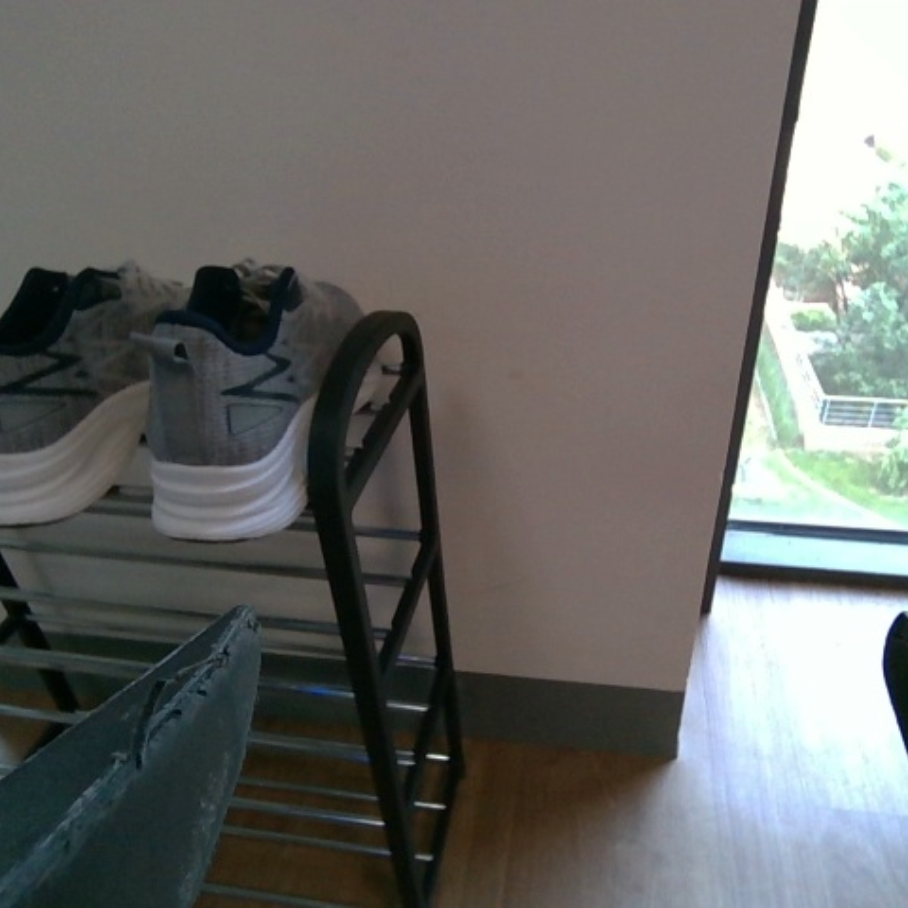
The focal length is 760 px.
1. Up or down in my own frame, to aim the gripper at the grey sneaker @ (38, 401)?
You'd move down.
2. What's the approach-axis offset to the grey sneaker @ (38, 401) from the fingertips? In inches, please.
Something like 10.7 inches.
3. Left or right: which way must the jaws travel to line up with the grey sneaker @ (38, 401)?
Left!
